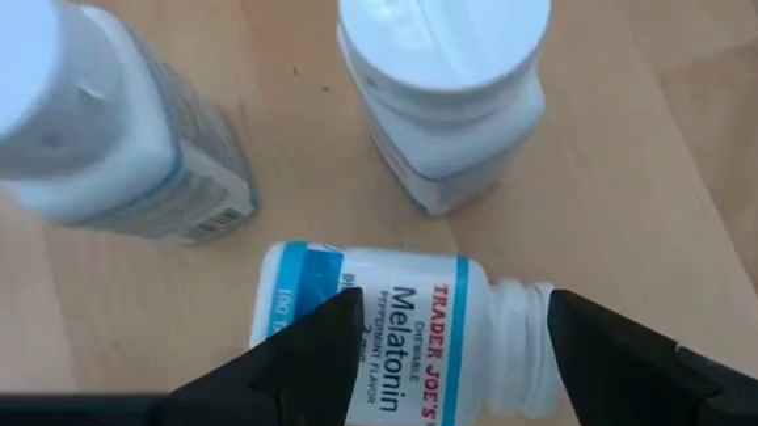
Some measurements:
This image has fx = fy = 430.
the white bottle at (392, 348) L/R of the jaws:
left
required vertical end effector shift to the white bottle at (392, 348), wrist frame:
down by 0.7 cm
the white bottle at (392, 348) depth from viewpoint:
10.6 cm
